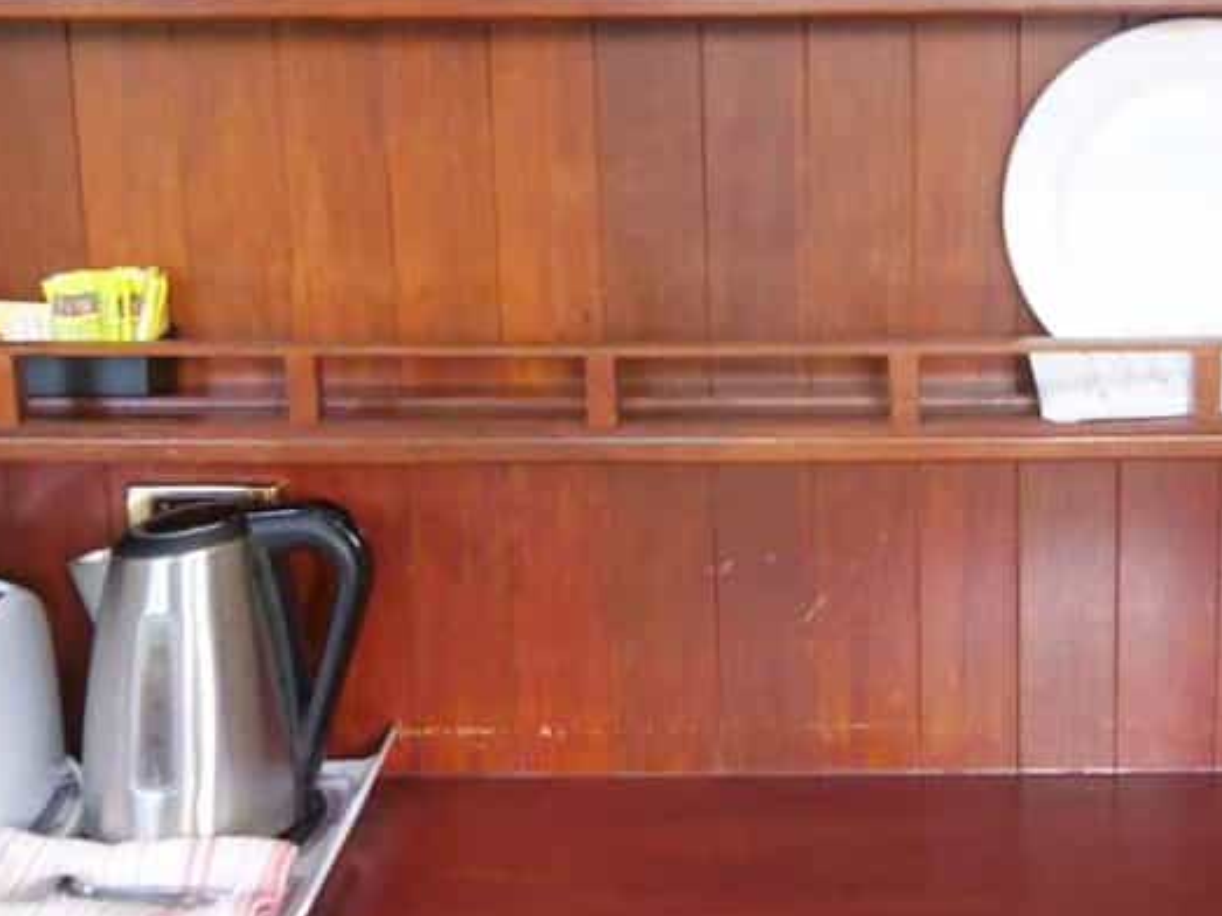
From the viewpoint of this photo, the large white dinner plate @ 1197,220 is 4.7 ft away.
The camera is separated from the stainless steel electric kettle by 4.4 ft.
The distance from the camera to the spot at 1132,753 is 5.0 ft.
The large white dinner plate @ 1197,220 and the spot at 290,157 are 2.0 ft apart.
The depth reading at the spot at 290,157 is 4.8 ft.
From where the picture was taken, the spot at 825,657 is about 5.0 ft away.
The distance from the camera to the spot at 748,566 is 4.9 ft.
